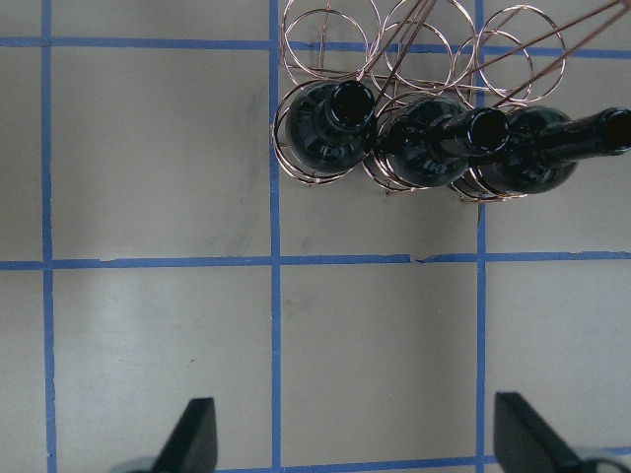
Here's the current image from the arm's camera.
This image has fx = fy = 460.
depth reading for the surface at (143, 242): 19.6 in
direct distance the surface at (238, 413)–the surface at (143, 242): 8.5 in
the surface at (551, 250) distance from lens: 21.1 in
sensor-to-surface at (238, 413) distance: 20.1 in
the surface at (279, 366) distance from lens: 20.2 in
